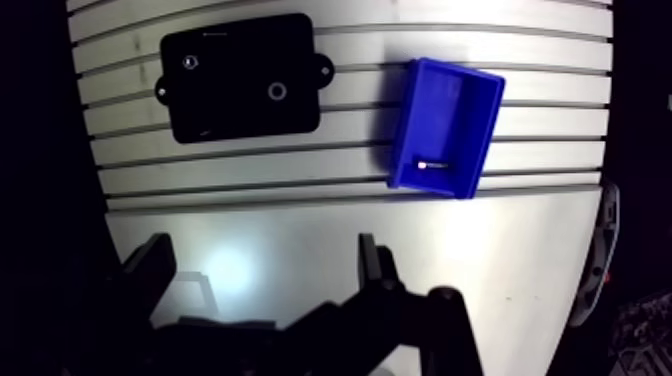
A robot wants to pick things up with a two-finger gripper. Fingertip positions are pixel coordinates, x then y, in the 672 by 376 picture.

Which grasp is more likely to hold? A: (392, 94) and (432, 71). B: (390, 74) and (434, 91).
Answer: B

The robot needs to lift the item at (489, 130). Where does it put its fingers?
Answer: [[458, 127], [505, 117]]

